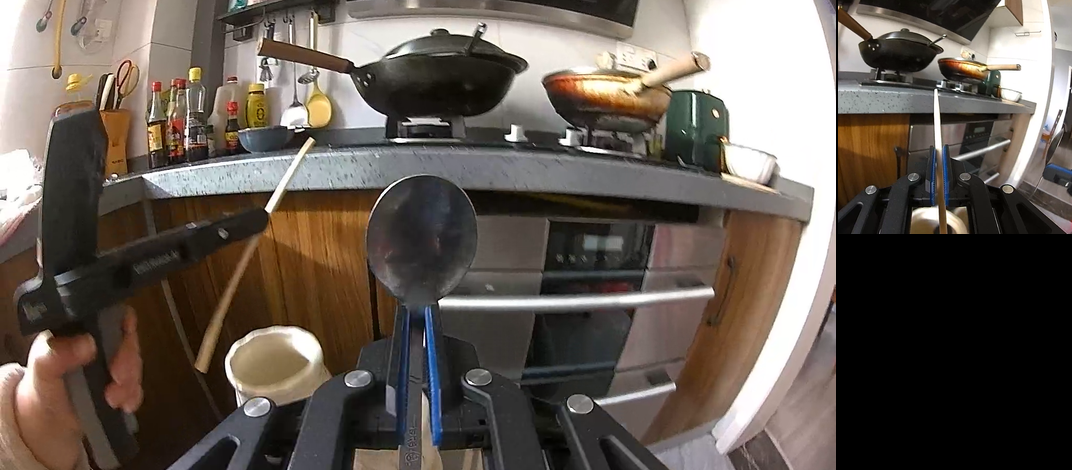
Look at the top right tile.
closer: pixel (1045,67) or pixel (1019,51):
Pixel (1045,67).
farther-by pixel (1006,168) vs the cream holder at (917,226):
840 millimeters.
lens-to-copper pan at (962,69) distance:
672 millimeters.
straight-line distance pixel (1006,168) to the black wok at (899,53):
1037 millimeters.
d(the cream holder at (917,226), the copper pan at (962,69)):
665 millimeters.
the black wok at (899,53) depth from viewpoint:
406 millimeters.
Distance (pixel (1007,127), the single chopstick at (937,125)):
658 millimeters.
